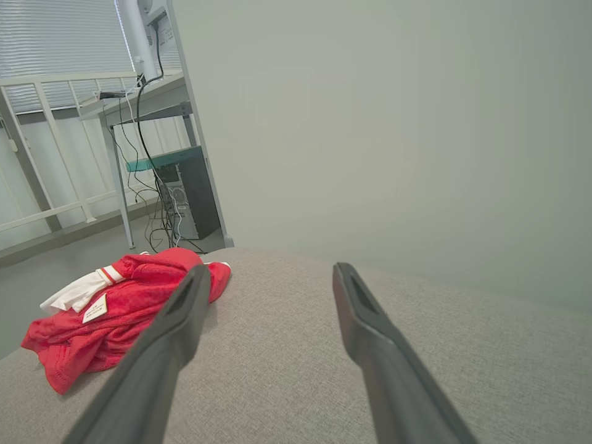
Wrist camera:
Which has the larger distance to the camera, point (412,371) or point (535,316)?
Point (535,316), I'd say.
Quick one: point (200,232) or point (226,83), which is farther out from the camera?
The farther one is point (200,232).
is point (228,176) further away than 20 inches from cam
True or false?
True
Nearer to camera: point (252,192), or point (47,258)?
Point (252,192), I think.
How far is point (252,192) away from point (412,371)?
Looks like 32.0 inches.
